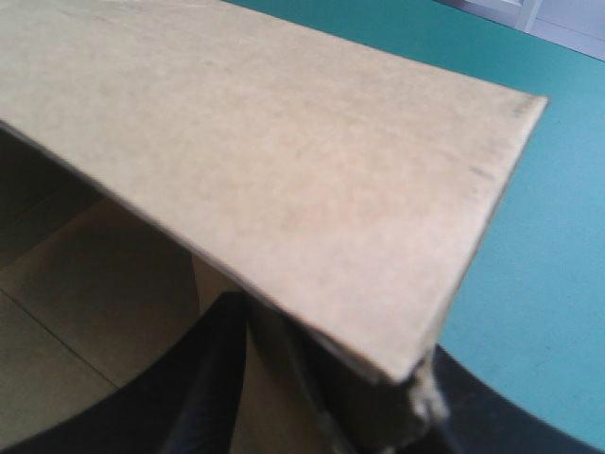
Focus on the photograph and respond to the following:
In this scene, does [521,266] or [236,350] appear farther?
[521,266]

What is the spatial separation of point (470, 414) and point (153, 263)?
10.22 inches

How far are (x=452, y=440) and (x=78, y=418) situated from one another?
0.05 metres

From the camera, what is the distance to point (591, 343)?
0.25 meters

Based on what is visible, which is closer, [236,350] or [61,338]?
[236,350]

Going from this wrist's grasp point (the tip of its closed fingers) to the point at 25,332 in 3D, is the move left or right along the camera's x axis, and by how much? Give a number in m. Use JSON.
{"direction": "left", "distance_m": 0.157}

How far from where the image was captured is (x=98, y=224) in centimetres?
31.9

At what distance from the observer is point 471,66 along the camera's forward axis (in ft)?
1.37

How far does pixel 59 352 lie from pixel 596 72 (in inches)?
17.91

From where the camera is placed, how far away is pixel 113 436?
0.202 feet

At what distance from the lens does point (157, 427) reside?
0.211ft

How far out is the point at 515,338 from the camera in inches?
10.06

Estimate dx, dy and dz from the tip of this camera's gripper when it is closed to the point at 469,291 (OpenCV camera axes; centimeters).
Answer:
(9.6, 1.8, 15.0)

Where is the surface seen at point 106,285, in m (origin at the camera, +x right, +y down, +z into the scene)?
(-0.120, 0.049, 0.288)

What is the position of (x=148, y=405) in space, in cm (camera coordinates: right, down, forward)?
(-2.3, 3.0, 7.1)

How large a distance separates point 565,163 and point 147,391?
1.107 ft

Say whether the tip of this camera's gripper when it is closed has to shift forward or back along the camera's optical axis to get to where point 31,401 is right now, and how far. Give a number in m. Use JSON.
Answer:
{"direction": "forward", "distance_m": 0.120}

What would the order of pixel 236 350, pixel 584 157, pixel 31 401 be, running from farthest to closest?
pixel 584 157 → pixel 31 401 → pixel 236 350

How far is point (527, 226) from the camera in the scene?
300mm

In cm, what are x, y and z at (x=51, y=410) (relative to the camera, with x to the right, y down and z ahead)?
(-12.7, 10.4, 24.0)

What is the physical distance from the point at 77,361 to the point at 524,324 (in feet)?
0.80

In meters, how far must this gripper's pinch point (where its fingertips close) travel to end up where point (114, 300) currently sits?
0.20

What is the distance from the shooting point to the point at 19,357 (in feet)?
0.84

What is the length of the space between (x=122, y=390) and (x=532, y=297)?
0.833 ft

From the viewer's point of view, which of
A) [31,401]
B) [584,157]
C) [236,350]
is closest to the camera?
[236,350]

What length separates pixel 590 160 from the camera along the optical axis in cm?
33.3

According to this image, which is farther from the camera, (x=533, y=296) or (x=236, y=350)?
(x=533, y=296)
